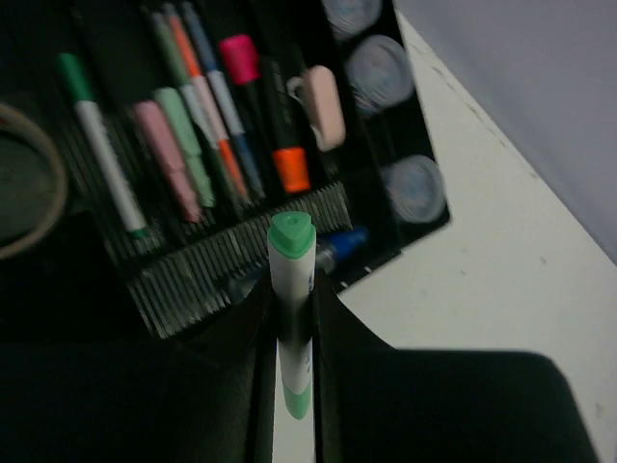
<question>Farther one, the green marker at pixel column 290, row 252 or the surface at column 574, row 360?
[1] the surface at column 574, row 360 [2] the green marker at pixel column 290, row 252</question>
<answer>[1]</answer>
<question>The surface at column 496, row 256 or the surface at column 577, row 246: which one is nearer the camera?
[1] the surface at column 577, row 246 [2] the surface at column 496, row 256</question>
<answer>[2]</answer>
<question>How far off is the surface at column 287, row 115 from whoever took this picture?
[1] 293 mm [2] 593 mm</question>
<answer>[1]</answer>
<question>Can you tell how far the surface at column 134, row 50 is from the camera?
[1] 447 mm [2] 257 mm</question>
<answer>[2]</answer>
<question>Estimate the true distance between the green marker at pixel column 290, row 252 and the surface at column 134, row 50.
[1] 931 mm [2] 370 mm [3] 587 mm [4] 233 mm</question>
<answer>[4]</answer>
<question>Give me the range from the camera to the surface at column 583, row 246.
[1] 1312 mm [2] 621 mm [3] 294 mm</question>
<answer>[2]</answer>
